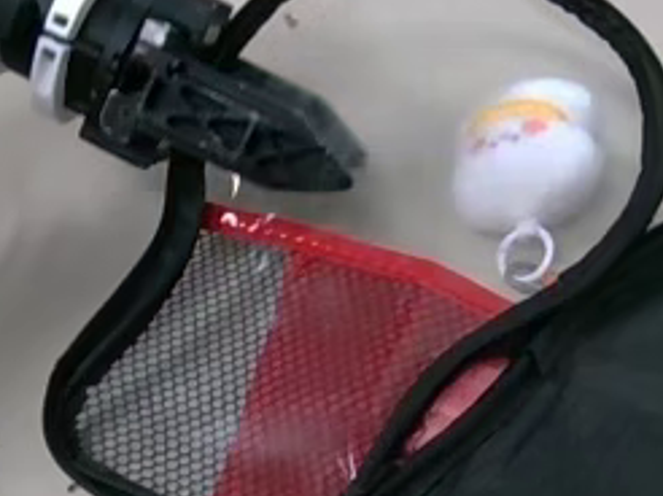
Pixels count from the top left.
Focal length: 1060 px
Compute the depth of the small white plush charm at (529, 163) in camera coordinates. About 39.1 centimetres
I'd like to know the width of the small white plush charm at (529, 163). About 5.2 centimetres
